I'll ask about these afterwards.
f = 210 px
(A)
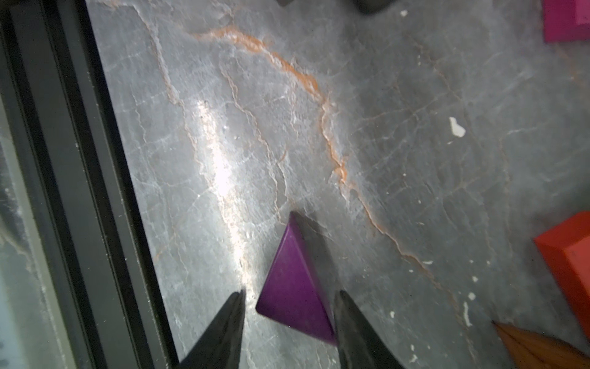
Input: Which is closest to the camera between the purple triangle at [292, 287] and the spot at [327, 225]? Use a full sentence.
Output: In this photo, of the purple triangle at [292, 287] and the spot at [327, 225], the one closer to the camera is the purple triangle at [292, 287].
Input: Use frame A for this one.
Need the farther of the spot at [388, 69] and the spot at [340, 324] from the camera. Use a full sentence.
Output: Of the spot at [388, 69] and the spot at [340, 324], the one farther from the camera is the spot at [388, 69].
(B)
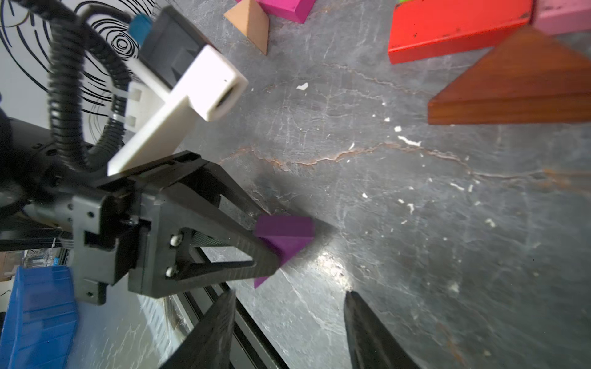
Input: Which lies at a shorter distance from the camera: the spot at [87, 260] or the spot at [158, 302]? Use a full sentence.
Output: The spot at [87, 260] and the spot at [158, 302] differ in depth, and the closer of them is the spot at [87, 260].
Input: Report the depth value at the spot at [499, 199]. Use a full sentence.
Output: The spot at [499, 199] has a depth from the camera of 0.102 m.
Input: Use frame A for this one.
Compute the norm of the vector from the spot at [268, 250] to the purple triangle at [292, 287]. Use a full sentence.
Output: The 3D distance between the spot at [268, 250] and the purple triangle at [292, 287] comes to 0.029 m.
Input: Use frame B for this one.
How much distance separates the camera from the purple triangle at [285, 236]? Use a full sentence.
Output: The z-distance from the camera to the purple triangle at [285, 236] is 0.135 m.
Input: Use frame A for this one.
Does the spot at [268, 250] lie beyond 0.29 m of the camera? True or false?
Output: false
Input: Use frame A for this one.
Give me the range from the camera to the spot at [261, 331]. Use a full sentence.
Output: The distance from the camera to the spot at [261, 331] comes out to 0.123 m.
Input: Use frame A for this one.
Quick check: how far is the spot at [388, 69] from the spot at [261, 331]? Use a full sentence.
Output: The Euclidean distance from the spot at [388, 69] to the spot at [261, 331] measures 0.158 m.
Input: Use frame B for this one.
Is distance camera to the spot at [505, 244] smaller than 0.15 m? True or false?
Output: true
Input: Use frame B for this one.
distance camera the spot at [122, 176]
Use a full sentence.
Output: As far as I can tell, the spot at [122, 176] is 0.111 m from the camera.
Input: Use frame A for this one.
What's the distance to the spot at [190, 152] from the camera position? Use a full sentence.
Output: The range from the camera to the spot at [190, 152] is 0.121 m.
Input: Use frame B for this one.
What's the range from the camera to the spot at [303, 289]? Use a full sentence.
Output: In camera coordinates, the spot at [303, 289] has a depth of 0.155 m.
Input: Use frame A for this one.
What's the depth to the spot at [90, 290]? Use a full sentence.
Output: The z-distance from the camera to the spot at [90, 290] is 0.126 m.
